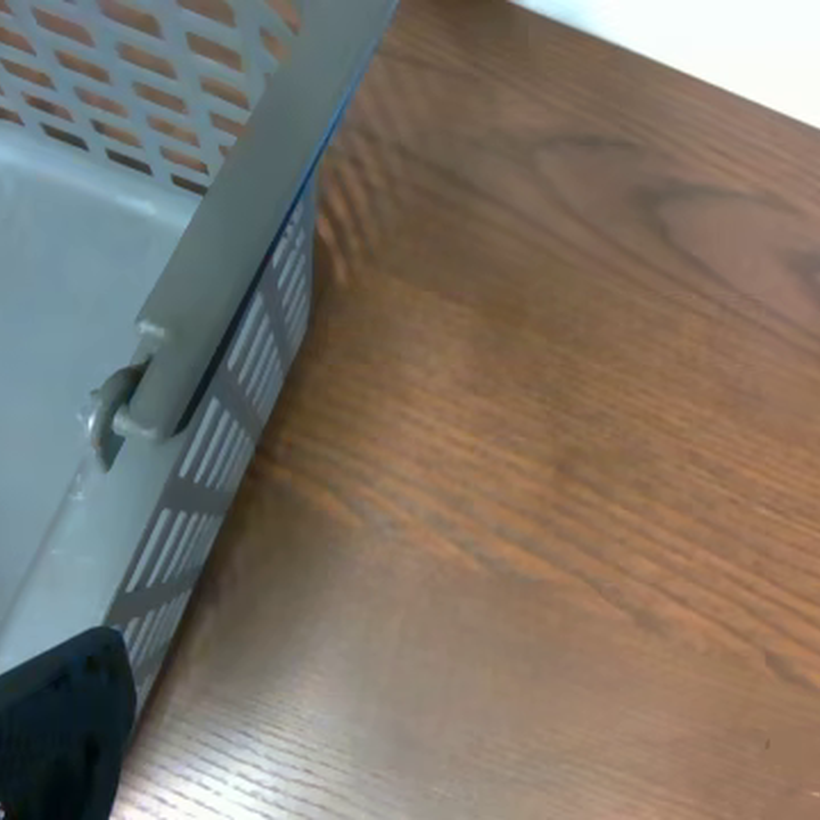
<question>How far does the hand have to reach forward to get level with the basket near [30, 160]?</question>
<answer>35.7 centimeters or so.</answer>
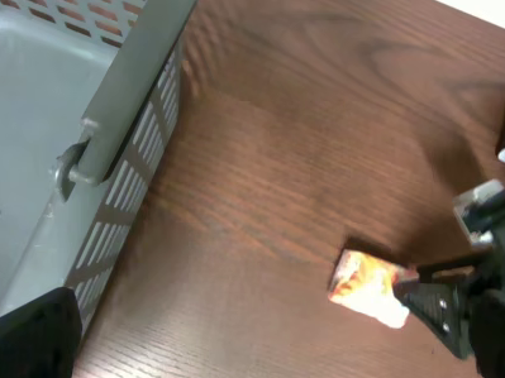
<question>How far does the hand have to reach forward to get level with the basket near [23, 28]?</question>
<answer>35.6 centimeters or so.</answer>
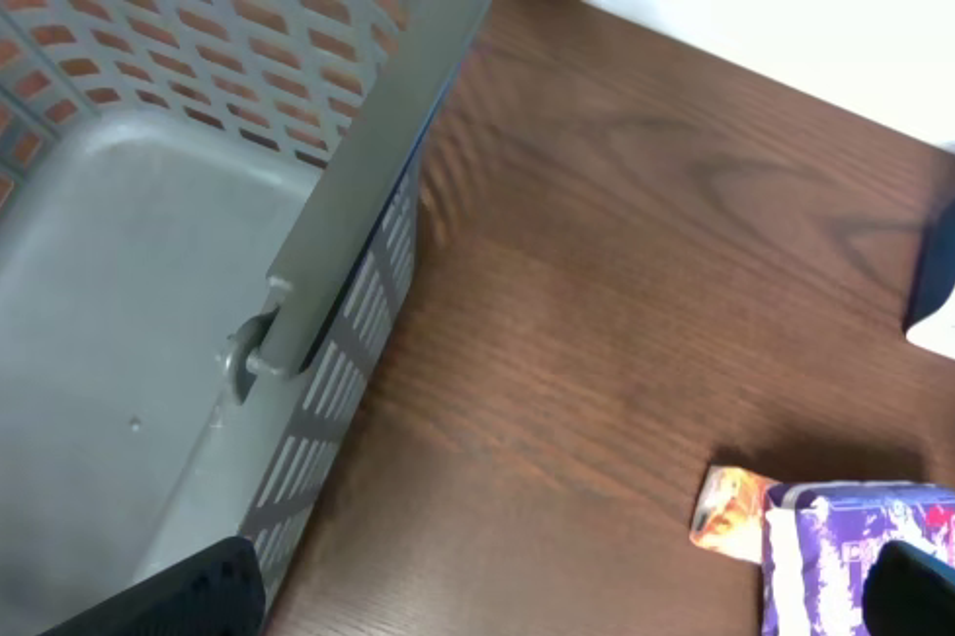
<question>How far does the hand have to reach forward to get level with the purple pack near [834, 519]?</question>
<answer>22.5 centimeters or so.</answer>
